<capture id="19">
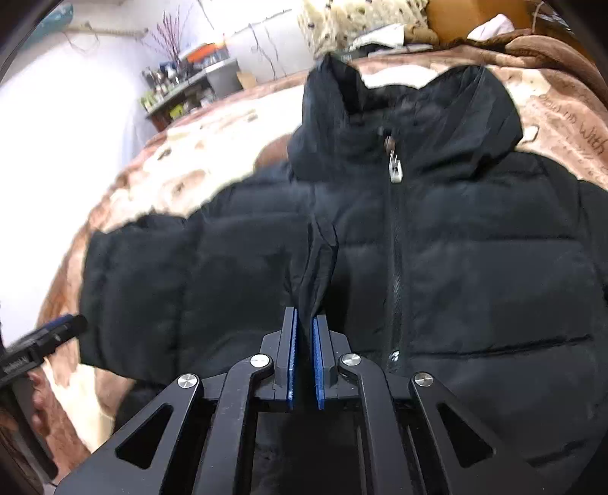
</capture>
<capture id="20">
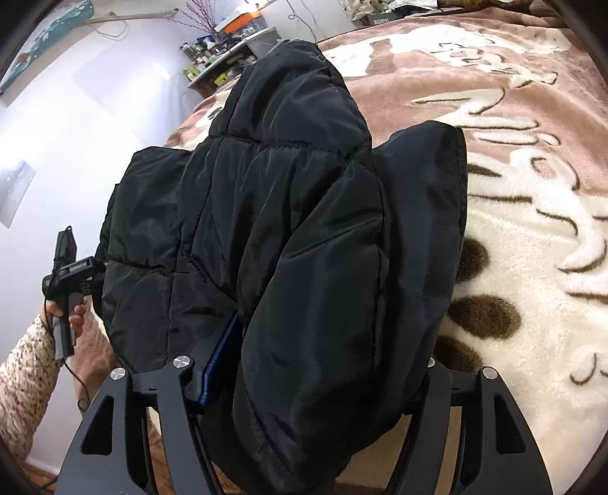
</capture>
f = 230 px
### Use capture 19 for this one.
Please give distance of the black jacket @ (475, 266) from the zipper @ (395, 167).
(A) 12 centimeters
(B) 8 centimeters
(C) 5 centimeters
A

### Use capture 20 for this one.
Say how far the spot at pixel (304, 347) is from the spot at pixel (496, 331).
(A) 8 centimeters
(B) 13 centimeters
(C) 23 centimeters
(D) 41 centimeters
B

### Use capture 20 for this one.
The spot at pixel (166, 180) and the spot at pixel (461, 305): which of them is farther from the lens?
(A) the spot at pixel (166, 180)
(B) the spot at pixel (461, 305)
A

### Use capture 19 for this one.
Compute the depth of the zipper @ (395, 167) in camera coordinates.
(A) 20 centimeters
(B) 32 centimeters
A

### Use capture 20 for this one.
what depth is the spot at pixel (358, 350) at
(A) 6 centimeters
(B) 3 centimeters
A

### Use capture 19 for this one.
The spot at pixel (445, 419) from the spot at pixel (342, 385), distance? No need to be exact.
4 centimeters.

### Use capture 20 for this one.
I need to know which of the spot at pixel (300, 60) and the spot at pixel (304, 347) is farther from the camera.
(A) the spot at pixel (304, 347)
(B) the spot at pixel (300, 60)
B

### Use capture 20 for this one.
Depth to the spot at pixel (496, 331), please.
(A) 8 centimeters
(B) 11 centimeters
B

